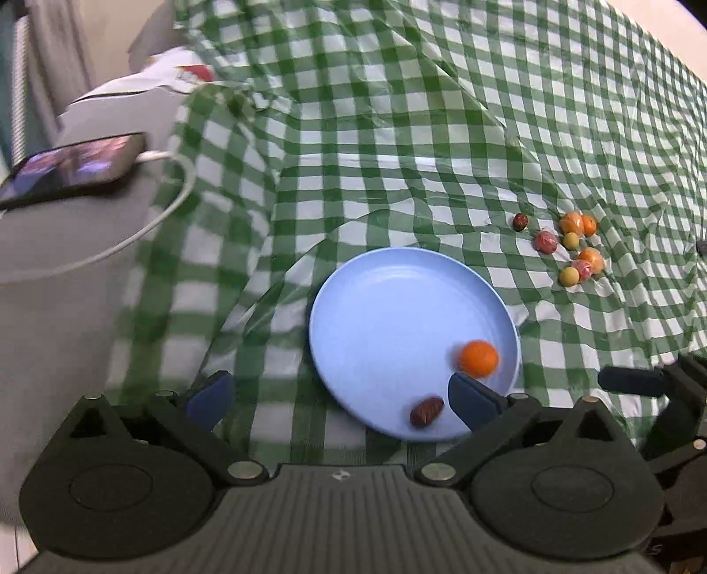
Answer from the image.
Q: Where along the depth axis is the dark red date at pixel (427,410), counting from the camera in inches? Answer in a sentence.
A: Measured from the camera, the dark red date at pixel (427,410) is 9.5 inches away.
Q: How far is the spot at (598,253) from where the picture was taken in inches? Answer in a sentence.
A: Seen from the camera, the spot at (598,253) lies at a depth of 14.1 inches.
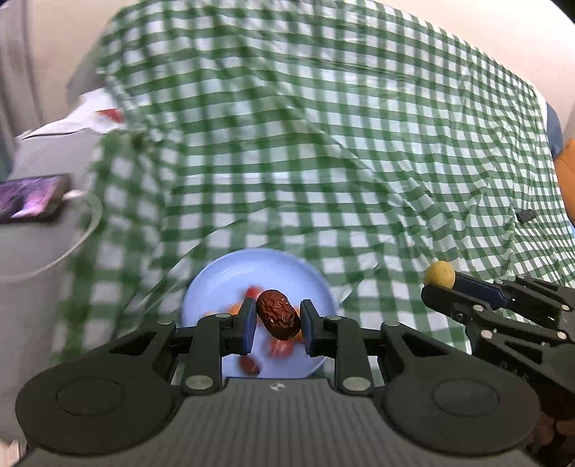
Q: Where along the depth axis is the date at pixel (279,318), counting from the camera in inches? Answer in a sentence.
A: Measured from the camera, the date at pixel (279,318) is 5.2 inches away.
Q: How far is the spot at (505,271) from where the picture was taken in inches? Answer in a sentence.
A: Seen from the camera, the spot at (505,271) lies at a depth of 16.9 inches.
